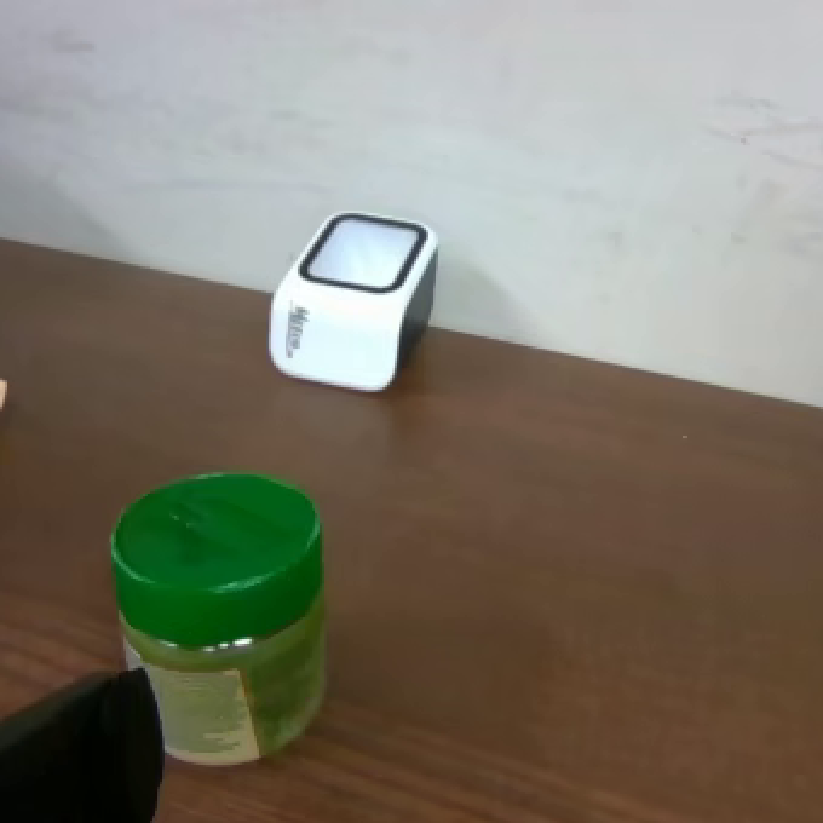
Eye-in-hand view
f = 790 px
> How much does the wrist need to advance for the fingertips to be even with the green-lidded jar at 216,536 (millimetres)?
148 millimetres ahead.
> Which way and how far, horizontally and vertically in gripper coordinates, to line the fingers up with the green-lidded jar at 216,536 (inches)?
The gripper should go 4.1 inches left and 2.6 inches down.
